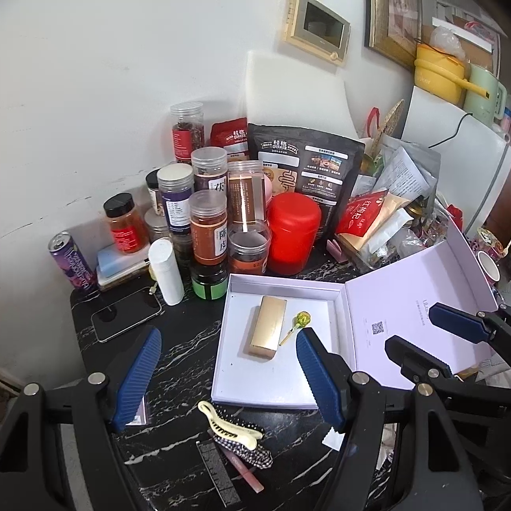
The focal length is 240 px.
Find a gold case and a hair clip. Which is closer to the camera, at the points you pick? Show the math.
Gold case: at (267, 332), depth ≈ 37.3 cm
Hair clip: at (227, 425), depth ≈ 28.1 cm
Comparison: 28.1 < 37.3
Closer to the camera: hair clip
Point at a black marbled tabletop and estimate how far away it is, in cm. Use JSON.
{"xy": [184, 342], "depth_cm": 40.6}
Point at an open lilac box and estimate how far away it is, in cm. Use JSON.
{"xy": [278, 377], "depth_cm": 35.9}
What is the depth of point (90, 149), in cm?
33.1
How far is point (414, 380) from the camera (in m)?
0.09
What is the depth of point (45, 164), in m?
0.30
